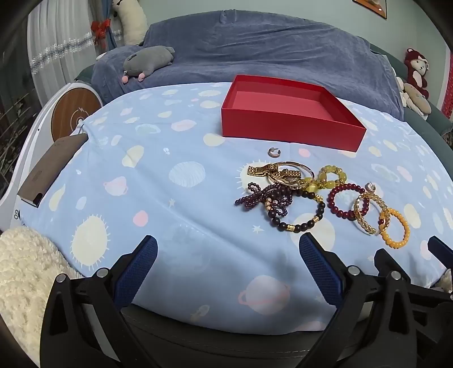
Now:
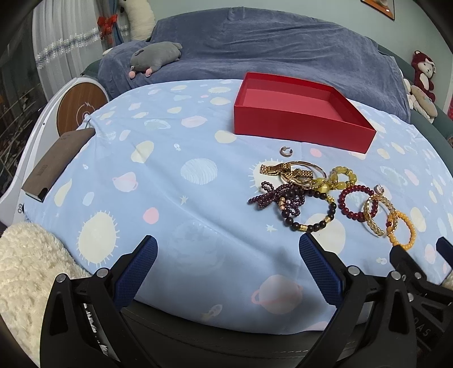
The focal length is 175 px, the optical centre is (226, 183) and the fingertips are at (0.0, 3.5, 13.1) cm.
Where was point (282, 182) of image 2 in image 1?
[269, 182]
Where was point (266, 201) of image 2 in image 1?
[252, 202]
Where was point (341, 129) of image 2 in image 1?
[331, 128]
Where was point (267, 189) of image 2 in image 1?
[254, 190]
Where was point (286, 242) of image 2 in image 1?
[273, 242]
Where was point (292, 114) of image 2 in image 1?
[280, 115]
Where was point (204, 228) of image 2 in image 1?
[191, 230]
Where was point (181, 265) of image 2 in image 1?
[169, 266]
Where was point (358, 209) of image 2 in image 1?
[348, 208]
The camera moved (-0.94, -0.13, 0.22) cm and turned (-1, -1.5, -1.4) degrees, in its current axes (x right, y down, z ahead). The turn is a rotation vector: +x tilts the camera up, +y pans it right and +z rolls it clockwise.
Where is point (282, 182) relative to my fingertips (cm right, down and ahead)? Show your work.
Same point in image 1: (269, 182)
Lens distortion: small
Without the rotation = (269, 182) rotated by (1, 1.5, 1.4) degrees = (274, 180)
Parallax in x = 274 − 282 = -8 px, too small to triangulate
Depth ≈ 19.9 cm
Right of the camera ≈ 6.6 cm
Down from the camera ≈ -0.2 cm
Offset = (right, down, depth) − fingertips = (6.6, -0.2, 19.9) − (0.0, 3.5, 13.1) = (6.6, -3.7, 6.8) cm
Between the fingers? no
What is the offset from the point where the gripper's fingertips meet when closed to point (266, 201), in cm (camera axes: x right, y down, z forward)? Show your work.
Same point in image 1: (252, 202)
Lens distortion: small
Without the rotation = (252, 202) rotated by (1, 1.5, 1.4) degrees = (256, 200)
Parallax in x = 256 − 266 = -10 px
Pixels from centre = 256 − 226 = 30 px
Depth = (focal length × move right − pixels from centre × move ahead) ÷ parallax = (175 × (-0.94) − 30 × 0.22) ÷ (-10) = (-164.5 − 6.6) ÷ (-10) = -171.1 ÷ (-10) = 17.1 cm
Right of the camera = (x − centre x) × depth ÷ focal length = (266 − 226) × 17.1 ÷ 175 = 3.9 cm
Down from the camera = (y − centre y) × depth ÷ focal length = (201 − 183) × 17.1 ÷ 175 = 1.8 cm
Offset = (right, down, depth) − fingertips = (3.9, 1.8, 17.1) − (0.0, 3.5, 13.1) = (3.9, -1.7, 4.0) cm
Between the fingers? no
